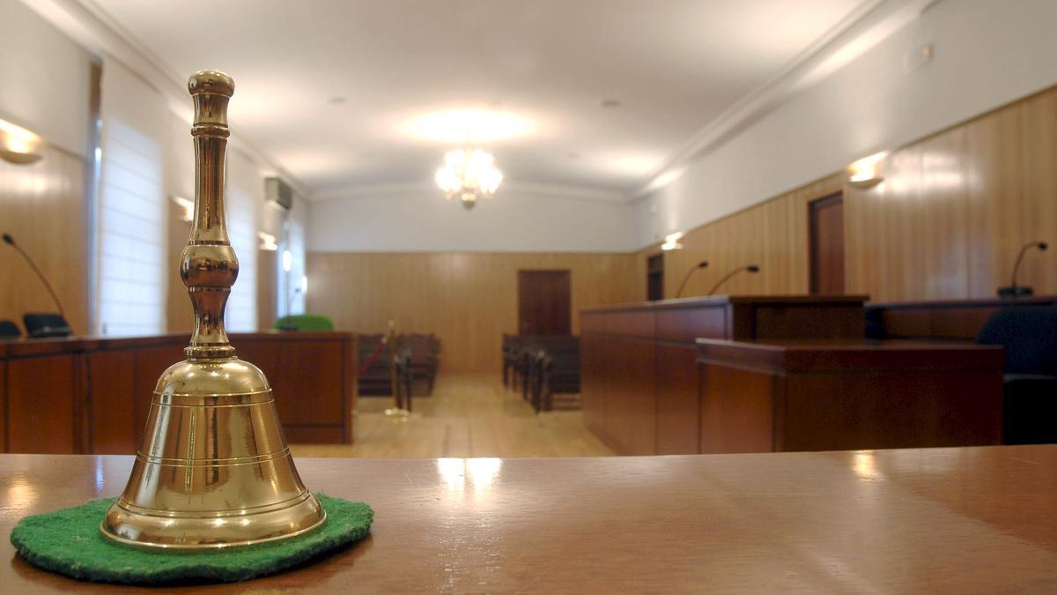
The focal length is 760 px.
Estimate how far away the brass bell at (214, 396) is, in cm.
49.9
